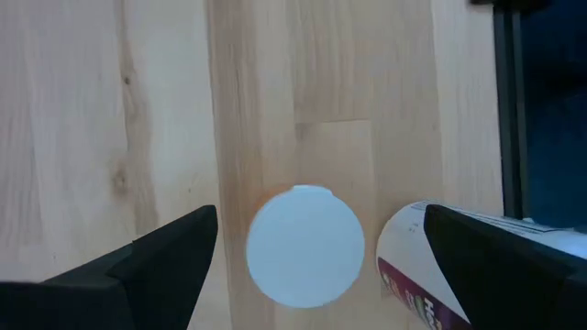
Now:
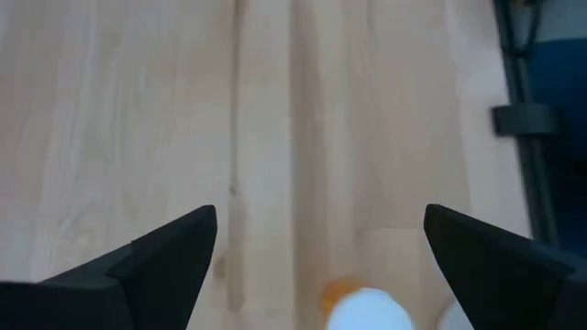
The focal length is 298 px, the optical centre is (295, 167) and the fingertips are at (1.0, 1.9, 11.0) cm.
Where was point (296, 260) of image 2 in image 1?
[222, 166]
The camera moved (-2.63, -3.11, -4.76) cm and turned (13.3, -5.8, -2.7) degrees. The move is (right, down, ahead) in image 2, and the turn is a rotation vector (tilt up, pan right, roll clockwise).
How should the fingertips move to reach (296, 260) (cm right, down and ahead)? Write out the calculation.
Same point in image 1: (222, 166)
Lens distortion: small
Corrected for the turn = (222, 166) rotated by (-13.3, 5.8, 2.7) degrees = (250, 233)
Disparity in x = 250 - 296 = -46 px
Pixels from centre = 250 - 295 = -45 px
Depth = (focal length × move right - pixels from centre × move ahead) / disparity = (298 × (-2.63) - (-45) × (-4.76)) / (-46) = (-783.74 - 214.2) / (-46) = -997.94 / (-46) = 21.7 cm
Right of the camera = (x - centre x) × depth / focal length = (296 - 295) × 21.7 / 298 = 0.1 cm
Down from the camera = (y - centre y) × depth / focal length = (260 - 167) × 21.7 / 298 = 6.8 cm
From the fingertips = (right, down, depth) - fingertips = (0.1, 6.8, 21.7) - (1.0, 1.9, 11.0) = (-0.9, 4.9, 10.7) cm
Would the fingertips close on that exact spot? no
